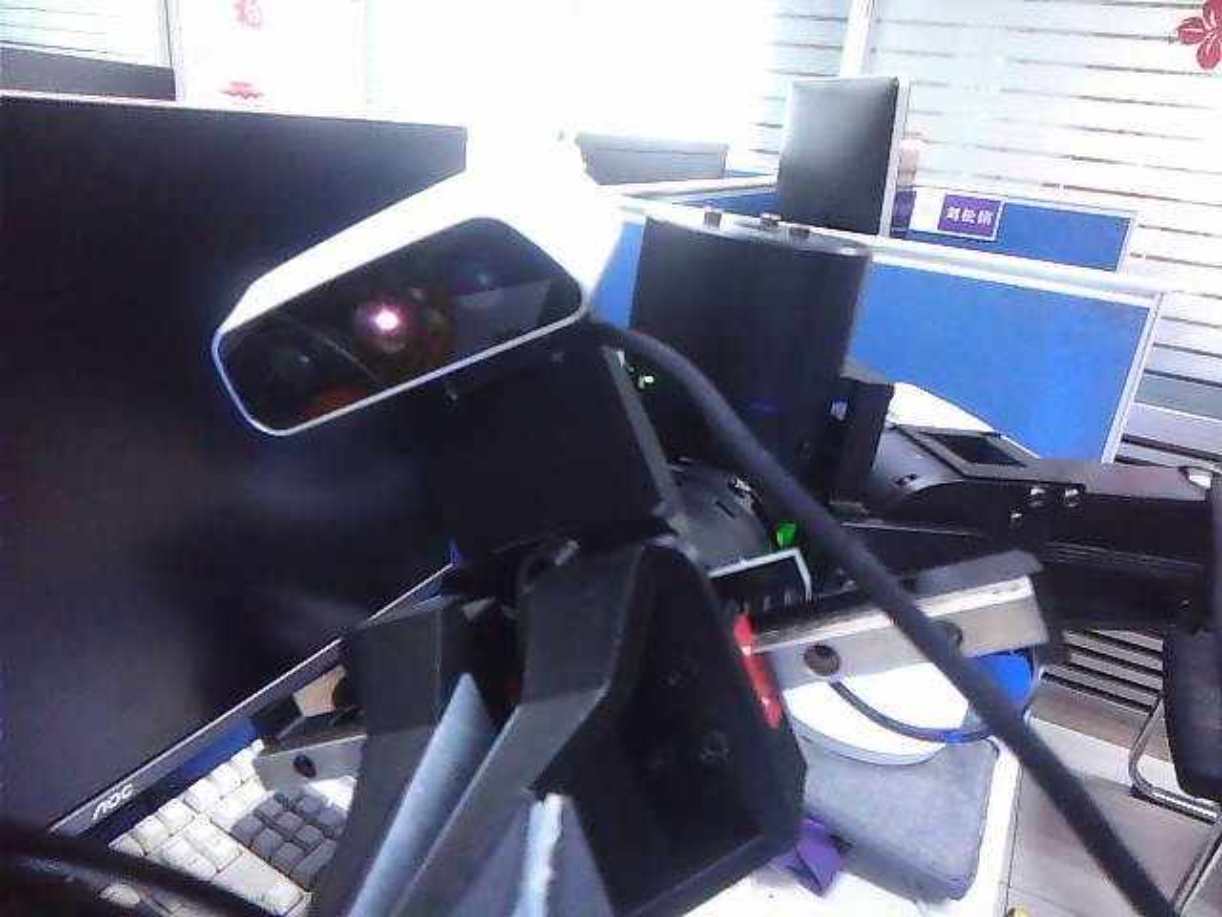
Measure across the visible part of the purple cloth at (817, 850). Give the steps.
Actual size: about 4.1 cm
Edge pixels: (798, 877), (830, 834)
Size in pixels = sqrt((830 - 798)^2 + (877 - 834)^2) = 54 px
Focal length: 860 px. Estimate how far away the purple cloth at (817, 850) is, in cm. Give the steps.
Depth = focal length * actual size / size in pixels = 860 * 4.1 / 54 = 65.3 cm
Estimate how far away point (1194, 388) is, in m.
1.976
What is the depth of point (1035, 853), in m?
1.676
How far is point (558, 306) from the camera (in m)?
0.147
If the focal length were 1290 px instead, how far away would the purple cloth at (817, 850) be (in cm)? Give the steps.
Depth = focal length * actual size / size in pixels = 1290 * 4.1 / 54 = 97.9 cm
